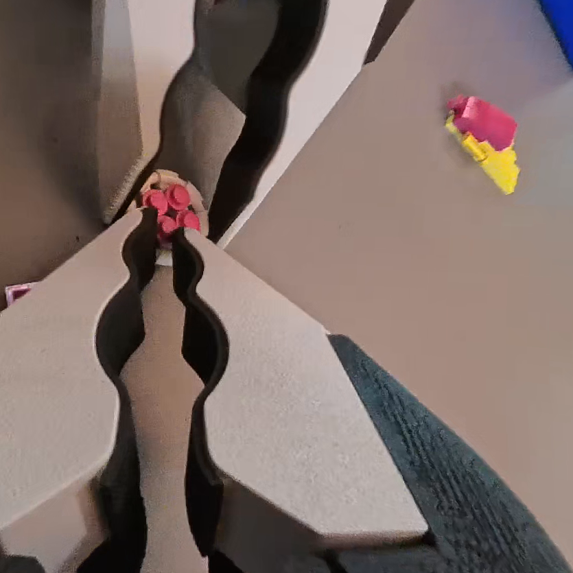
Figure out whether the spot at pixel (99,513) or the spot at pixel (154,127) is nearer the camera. The spot at pixel (99,513)
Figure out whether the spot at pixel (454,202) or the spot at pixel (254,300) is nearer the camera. The spot at pixel (254,300)
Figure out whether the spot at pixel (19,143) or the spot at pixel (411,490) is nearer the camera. The spot at pixel (411,490)
